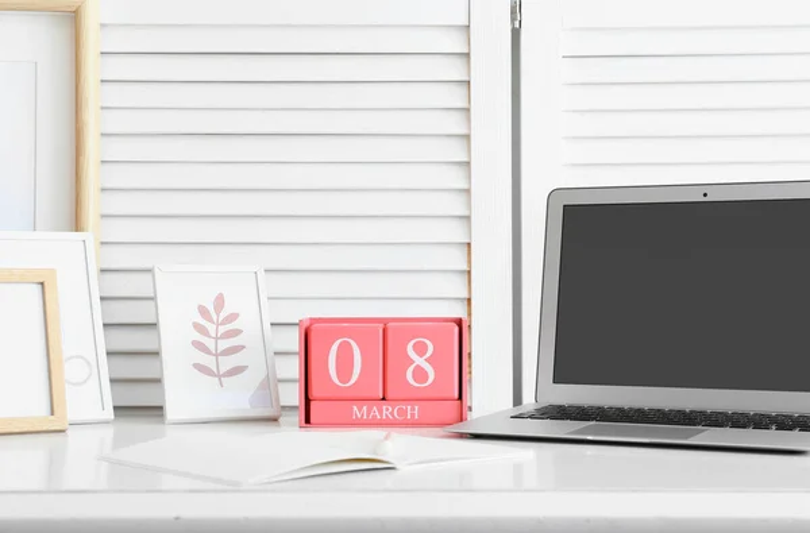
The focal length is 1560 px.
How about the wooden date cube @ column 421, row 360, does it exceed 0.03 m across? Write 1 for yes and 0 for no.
1

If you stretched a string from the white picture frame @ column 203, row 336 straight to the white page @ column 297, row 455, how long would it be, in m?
Somewhere around 0.335 m.

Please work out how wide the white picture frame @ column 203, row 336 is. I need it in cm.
Roughly 10.5 cm.

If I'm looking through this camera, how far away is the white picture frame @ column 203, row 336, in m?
1.472 m, roughly.

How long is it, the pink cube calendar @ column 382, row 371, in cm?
I'd put the pink cube calendar @ column 382, row 371 at 15.0 cm.

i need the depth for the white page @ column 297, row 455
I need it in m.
The camera is 1.165 m from the white page @ column 297, row 455.

